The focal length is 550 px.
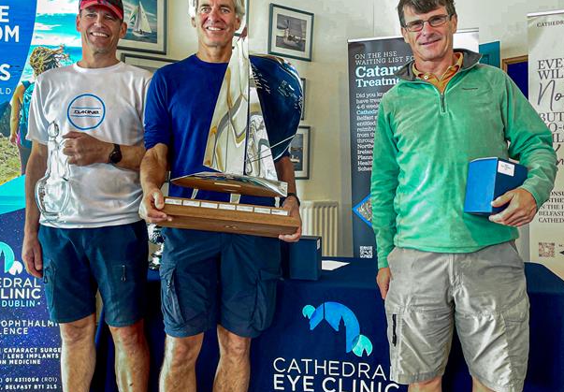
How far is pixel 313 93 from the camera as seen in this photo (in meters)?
3.95

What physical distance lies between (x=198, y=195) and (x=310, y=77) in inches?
97.1

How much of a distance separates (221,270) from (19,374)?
1.16 m

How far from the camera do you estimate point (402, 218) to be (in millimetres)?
1594

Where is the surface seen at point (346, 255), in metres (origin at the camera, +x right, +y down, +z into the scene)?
(0.47, 0.44, 4.01)

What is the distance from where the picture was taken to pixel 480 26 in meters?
3.84

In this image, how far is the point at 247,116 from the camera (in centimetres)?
149

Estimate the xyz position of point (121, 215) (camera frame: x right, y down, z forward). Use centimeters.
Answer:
(-51, 6, 177)

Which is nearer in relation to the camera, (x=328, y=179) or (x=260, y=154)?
(x=260, y=154)

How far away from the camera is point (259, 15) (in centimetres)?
369

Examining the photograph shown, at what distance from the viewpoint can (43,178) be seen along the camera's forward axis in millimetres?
1844

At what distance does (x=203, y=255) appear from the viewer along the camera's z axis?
1639mm

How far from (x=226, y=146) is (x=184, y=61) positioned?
0.38 meters

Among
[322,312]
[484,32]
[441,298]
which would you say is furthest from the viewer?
[484,32]

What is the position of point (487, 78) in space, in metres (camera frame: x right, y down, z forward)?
(0.57, -0.33, 1.55)

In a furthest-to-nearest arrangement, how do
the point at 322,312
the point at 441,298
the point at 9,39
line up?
the point at 9,39 → the point at 322,312 → the point at 441,298

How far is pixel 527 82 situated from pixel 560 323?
208cm

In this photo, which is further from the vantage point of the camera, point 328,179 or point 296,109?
point 328,179

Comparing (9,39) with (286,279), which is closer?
(286,279)

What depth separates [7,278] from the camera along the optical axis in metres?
2.23

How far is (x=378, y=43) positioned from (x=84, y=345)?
2.63m

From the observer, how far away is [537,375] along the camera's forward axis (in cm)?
166

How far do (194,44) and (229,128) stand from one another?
2.02 m
